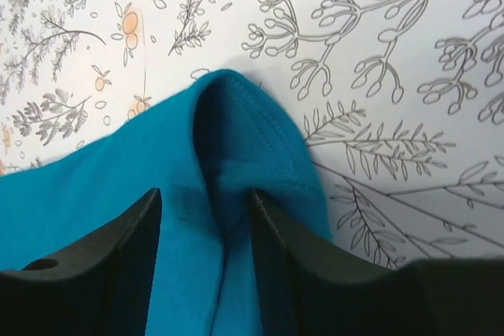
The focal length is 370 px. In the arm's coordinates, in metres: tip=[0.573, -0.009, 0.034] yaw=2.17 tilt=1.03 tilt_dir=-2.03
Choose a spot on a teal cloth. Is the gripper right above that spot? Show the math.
Teal cloth: at (219, 139)
Going straight down, the gripper lands at: (215, 193)
Offset right in the image ≈ -0.001 m
Offset up in the image ≈ 0.023 m
Image right, in the arm's axes = (cos(yaw), sin(yaw)) = (cos(2.17), sin(2.17)) = (-0.564, 0.826)
Image up, in the arm's axes = (-sin(yaw), cos(yaw)) = (-0.826, -0.564)
Move = offset right · image right + offset up · image up = -0.001 · (-0.564, 0.826) + 0.023 · (-0.826, -0.564) = (-0.018, -0.014) m
Target = tip + move = (0.573, -0.009) + (-0.018, -0.014) = (0.555, -0.023) m
Length of the move = √((-0.018)² + (-0.014)²) = 0.023 m
Lined up (within 0.02 m)? 0.023 ≥ 0.02, so no
